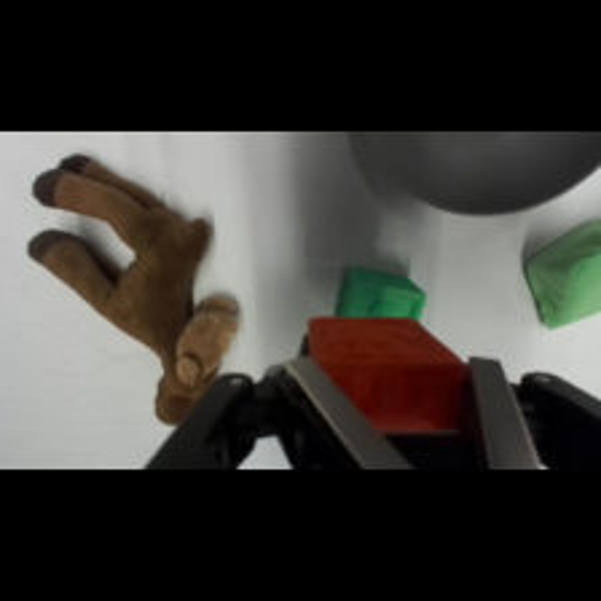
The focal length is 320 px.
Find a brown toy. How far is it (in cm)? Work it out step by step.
Position in the image: (151, 301)
Edge pixels: (97, 308), (205, 224)
Size in pixels = √((205 - 97)² + (308 - 224)²) = 137 px
True size ≈ 10.5 cm
Depth = focal length × true size / size in pixels = 320 × 10.5 / 137 = 24.5 cm
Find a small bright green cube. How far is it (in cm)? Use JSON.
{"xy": [363, 293], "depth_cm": 24.2}
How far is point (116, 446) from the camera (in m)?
0.359
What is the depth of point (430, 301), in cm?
29.6
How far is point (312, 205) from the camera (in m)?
0.276
